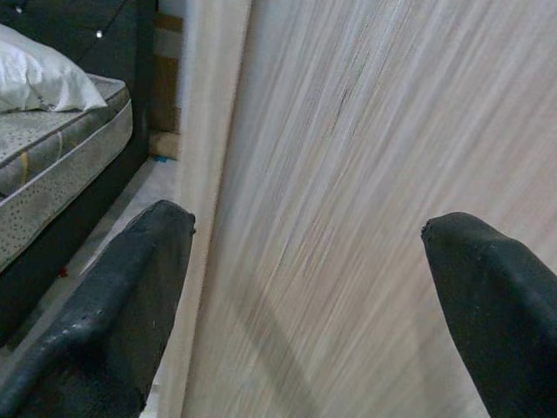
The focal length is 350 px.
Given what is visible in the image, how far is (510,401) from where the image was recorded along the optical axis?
0.068m

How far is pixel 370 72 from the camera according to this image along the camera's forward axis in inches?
4.13

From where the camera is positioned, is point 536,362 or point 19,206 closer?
point 536,362

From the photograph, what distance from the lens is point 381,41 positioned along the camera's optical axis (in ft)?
0.330

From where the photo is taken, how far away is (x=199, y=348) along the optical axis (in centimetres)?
18.7

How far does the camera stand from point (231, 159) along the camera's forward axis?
0.120 meters

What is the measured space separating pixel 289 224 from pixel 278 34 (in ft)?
0.216

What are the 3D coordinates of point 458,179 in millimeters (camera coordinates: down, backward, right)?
(-9, -119, 60)

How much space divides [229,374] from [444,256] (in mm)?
154

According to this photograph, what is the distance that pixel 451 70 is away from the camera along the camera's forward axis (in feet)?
0.338

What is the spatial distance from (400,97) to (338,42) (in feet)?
0.082

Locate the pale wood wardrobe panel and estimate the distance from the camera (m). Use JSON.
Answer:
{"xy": [365, 175], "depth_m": 0.122}

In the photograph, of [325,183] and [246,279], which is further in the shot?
[246,279]

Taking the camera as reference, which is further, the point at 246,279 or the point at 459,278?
the point at 246,279

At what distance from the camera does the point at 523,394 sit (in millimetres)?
64

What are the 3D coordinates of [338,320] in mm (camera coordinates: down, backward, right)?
(53, -165, 28)

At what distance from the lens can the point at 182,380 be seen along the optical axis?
20.2 cm
